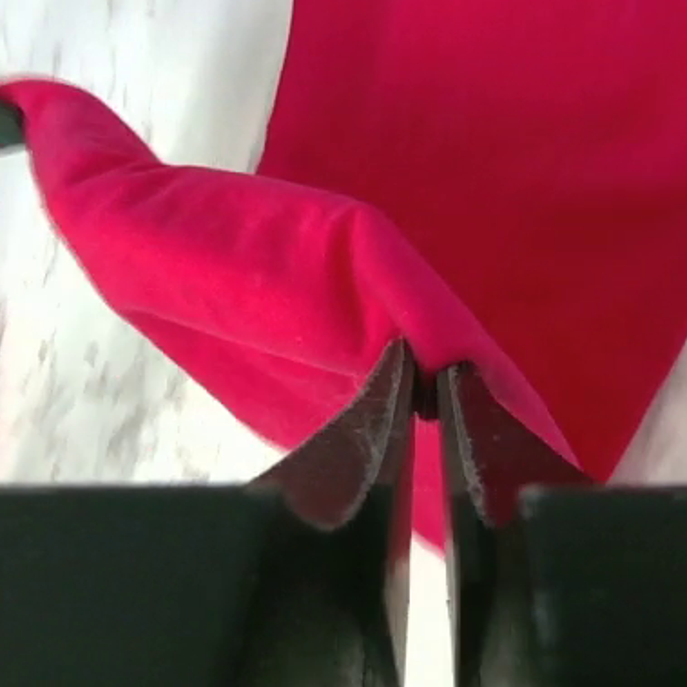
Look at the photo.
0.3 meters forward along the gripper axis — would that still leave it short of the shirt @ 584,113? no
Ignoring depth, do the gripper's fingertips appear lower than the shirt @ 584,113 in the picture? yes
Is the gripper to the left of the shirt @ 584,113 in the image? yes
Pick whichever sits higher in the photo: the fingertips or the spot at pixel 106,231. the spot at pixel 106,231
